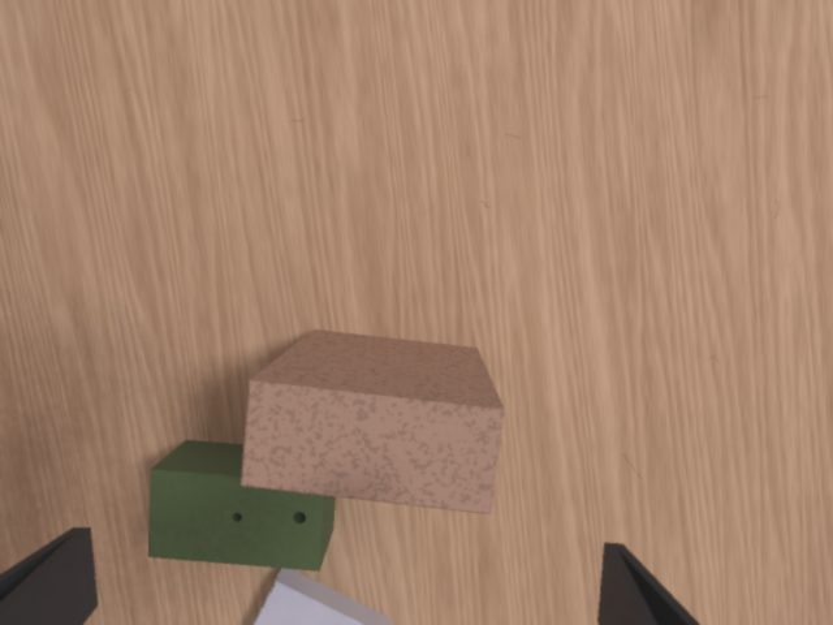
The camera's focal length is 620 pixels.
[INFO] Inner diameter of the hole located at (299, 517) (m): 0.006 metres
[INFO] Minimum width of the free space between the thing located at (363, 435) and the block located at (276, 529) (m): 0.027 metres
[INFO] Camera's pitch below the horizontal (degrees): 83°
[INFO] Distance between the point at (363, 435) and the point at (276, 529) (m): 0.112 metres
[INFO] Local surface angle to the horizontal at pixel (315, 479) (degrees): 0°
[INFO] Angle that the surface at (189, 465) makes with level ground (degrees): 90°
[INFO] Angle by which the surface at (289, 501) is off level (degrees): 0°
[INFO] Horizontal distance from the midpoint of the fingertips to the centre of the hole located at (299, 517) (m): 0.081 metres
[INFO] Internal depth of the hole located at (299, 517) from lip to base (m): 0.007 metres
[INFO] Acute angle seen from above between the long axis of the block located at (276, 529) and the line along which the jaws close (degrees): 3°
